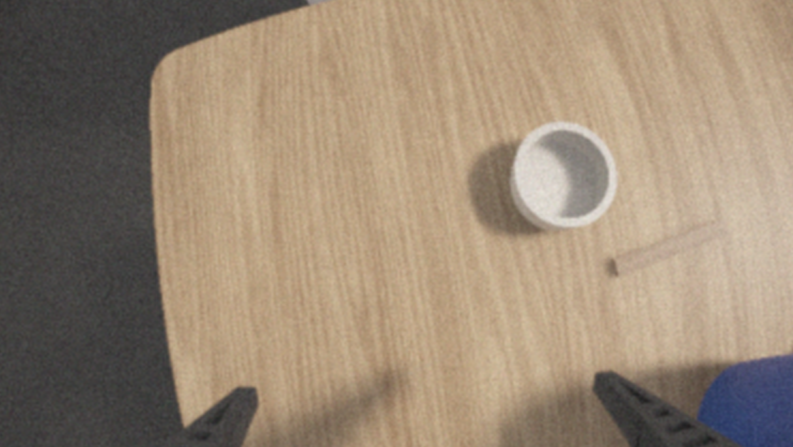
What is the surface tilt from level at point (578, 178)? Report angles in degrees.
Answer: 0
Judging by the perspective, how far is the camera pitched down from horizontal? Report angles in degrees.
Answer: 80
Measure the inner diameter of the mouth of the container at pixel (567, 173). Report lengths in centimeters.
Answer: 4
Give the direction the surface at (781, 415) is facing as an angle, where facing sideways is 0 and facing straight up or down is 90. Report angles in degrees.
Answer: 4
